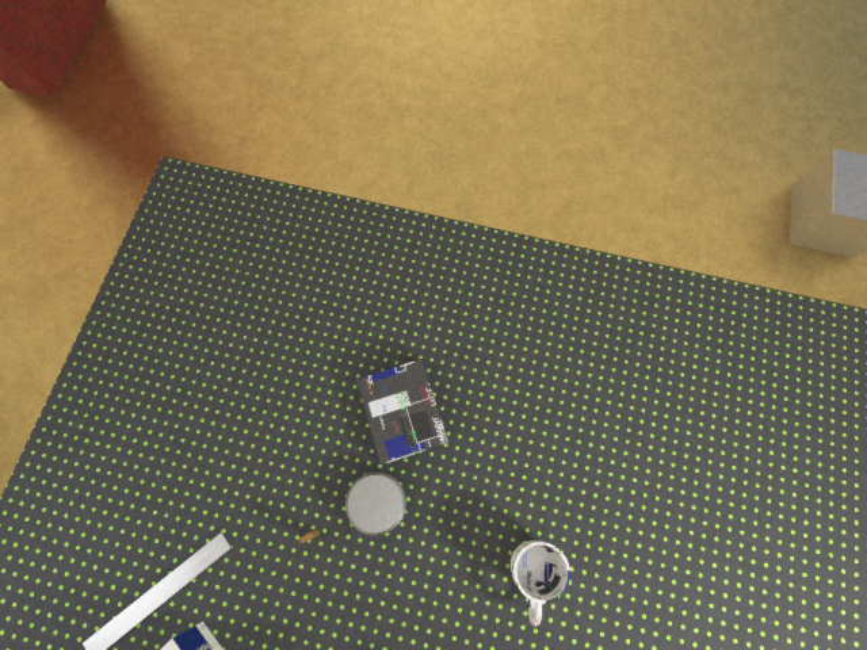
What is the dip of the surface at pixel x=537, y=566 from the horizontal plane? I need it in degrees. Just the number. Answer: 0
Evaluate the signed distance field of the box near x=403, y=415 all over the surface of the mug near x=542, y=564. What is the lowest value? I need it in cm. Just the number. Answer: 17
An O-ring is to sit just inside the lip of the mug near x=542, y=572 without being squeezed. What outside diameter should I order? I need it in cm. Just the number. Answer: 6
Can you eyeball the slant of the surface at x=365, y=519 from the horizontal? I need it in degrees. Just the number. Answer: 0
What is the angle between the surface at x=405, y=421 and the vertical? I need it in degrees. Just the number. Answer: 90
